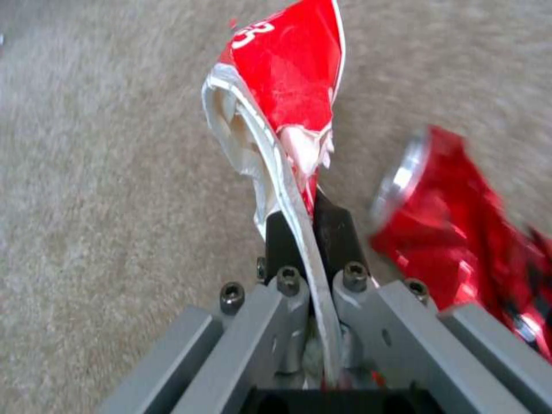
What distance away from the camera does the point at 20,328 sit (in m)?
0.201

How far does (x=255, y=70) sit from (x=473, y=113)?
0.164m

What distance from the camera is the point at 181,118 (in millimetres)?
229

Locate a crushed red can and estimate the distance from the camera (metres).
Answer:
(455, 218), 0.139 metres

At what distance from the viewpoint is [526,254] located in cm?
13.2

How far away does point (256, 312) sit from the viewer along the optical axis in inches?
3.04

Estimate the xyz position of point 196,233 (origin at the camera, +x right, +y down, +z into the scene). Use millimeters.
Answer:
(-57, 13, 201)

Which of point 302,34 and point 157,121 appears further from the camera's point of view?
point 157,121

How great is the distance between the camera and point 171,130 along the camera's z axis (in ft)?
0.747

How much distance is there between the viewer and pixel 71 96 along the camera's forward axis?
0.253 meters

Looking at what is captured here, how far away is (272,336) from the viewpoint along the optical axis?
78 millimetres

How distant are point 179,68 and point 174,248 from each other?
12.2cm

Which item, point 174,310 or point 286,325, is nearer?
point 286,325

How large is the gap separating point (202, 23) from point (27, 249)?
0.200 m

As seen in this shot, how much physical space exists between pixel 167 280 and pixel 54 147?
0.147 m

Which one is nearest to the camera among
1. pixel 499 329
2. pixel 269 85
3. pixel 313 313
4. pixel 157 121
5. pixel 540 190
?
pixel 499 329

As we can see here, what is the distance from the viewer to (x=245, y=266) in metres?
0.189

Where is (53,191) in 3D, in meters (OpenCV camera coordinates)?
(-0.183, -0.011, 0.228)
